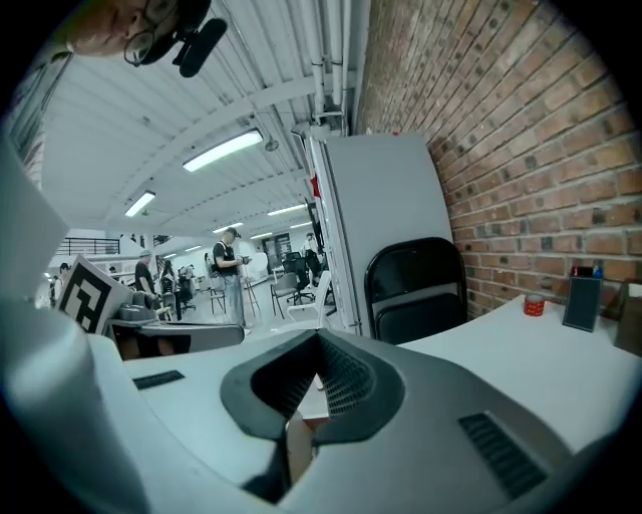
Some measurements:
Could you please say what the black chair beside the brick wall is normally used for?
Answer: Sitting on
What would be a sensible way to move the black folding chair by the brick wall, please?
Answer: Hold it firmly by the frame of its backrest and keep it clear of the table as you lift it.
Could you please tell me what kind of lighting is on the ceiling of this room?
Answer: Bright white strip lights
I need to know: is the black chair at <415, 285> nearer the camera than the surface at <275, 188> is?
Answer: Yep
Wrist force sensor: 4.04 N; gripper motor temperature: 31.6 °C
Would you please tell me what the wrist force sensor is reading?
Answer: The wrist force sensor is reading 4.04 N.
